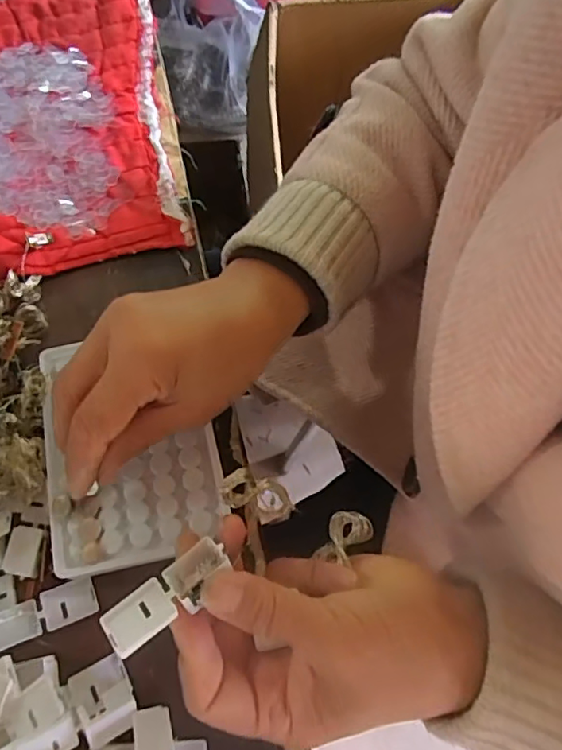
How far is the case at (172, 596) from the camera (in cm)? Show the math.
Edge pixels: (109, 643), (226, 552)
Actual size ≈ 6.1 cm
Size in the image = √((226 - 109)² + (643 - 552)²) = 148 px
Focal length ≈ 550 px
Depth = focal length · actual size / size in the image = 550 · 6.1 / 148 = 22.7 cm
